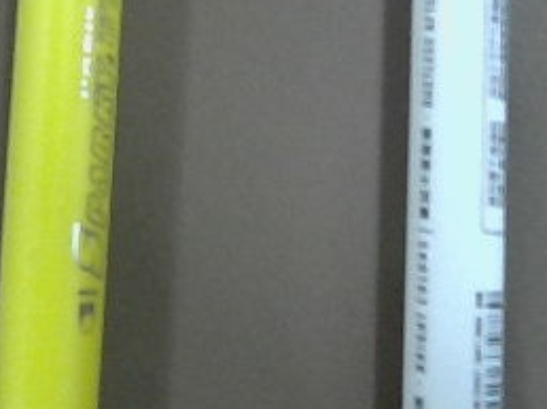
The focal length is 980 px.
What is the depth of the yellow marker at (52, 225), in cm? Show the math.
Real span: about 1.5 cm
Edges: (3, 223), (108, 229)
Span in pixels = sqrt((108 - 3)^2 + (229 - 223)^2) = 105 px
Distance = focal length * real span / span in pixels = 980 * 1.5 / 105 = 14.0 cm
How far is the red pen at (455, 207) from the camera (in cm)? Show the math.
Real span: about 1.4 cm
Edges: (407, 207), (503, 208)
Span in pixels = sqrt((503 - 407)^2 + (208 - 207)^2) = 96 px
Distance = focal length * real span / span in pixels = 980 * 1.4 / 96 = 14.3 cm
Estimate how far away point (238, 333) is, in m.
0.159
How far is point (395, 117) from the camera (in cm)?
16.6
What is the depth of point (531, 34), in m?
0.169
